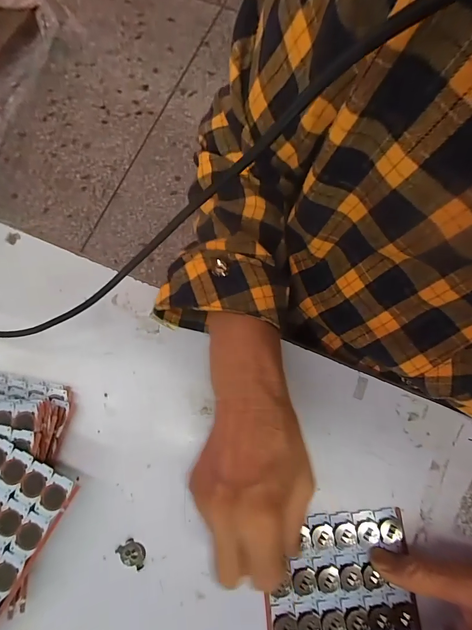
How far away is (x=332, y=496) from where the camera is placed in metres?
0.24

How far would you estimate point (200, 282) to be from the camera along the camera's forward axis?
24.2cm

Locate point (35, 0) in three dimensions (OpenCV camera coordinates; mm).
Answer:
(-764, -1164, 1354)

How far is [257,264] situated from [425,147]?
11.6cm

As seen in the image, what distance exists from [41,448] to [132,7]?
1929 millimetres

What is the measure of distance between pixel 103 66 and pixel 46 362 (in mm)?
1575

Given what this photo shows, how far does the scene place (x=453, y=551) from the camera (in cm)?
22.7

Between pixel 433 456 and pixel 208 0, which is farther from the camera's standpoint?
pixel 208 0

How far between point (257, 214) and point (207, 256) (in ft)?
0.17

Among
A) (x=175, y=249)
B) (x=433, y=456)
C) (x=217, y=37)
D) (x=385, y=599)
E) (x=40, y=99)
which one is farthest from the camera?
(x=217, y=37)

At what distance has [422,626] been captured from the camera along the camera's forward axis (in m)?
0.21

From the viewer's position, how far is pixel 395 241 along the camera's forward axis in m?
0.20

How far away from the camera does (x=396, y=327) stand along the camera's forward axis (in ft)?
0.78

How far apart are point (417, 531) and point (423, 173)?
0.844 ft

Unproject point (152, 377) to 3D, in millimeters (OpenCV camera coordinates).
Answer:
(-74, 57, 272)

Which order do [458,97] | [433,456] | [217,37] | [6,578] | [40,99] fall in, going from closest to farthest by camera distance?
[458,97], [6,578], [433,456], [40,99], [217,37]

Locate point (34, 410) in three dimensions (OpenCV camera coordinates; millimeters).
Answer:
(-159, 77, 238)

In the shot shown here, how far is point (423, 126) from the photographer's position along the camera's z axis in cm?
15.4

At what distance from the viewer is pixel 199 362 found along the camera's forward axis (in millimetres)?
274

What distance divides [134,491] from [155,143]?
1325mm

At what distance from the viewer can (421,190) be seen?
0.566ft

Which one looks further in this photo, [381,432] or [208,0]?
[208,0]
